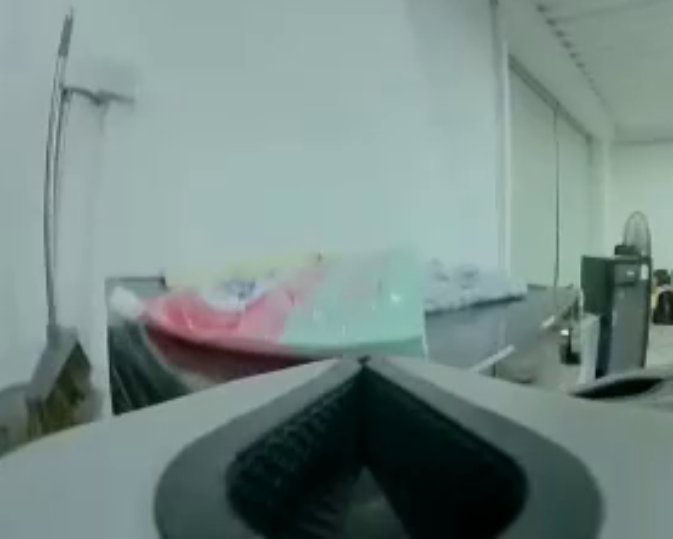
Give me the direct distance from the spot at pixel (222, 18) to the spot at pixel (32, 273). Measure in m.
Straight-line distance, the spot at pixel (222, 18) to the spot at pixel (32, 273): 0.76 metres.
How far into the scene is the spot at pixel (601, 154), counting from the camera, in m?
Looking through the camera, the spot at pixel (601, 154) is about 4.21 metres away.
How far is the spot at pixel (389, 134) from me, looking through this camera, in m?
Measured from the camera, the spot at pixel (389, 134) is 1.29 metres away.
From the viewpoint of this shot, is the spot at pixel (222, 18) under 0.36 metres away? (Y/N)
N
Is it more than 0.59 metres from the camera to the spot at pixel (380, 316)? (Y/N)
N
